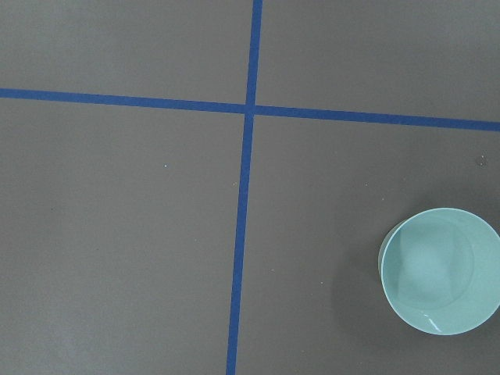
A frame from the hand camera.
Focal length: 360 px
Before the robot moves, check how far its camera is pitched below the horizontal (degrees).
around 88°
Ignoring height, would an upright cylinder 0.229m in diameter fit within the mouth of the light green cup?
nope
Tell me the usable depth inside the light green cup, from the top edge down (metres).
around 0.039m
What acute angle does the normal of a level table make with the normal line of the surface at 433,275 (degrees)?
around 5°
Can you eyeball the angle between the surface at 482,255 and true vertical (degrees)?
around 22°
